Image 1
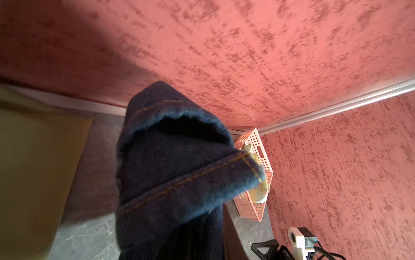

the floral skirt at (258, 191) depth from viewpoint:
621 mm
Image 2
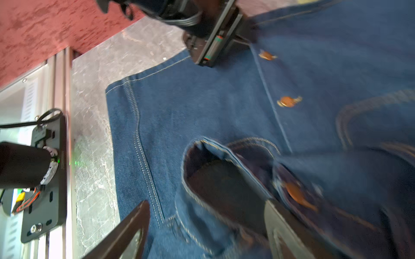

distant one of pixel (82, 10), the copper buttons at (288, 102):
pixel (82, 10)
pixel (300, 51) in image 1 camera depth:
263 mm
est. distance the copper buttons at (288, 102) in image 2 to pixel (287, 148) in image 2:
56 mm
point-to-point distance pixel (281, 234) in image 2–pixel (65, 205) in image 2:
313 mm
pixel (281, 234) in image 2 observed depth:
76 mm
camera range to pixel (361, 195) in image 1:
642 mm
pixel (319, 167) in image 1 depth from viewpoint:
741 mm
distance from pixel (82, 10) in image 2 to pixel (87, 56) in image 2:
101 mm
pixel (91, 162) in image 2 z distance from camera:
248 mm
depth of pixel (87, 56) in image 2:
358 mm
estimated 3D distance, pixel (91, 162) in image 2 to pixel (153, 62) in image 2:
204 mm
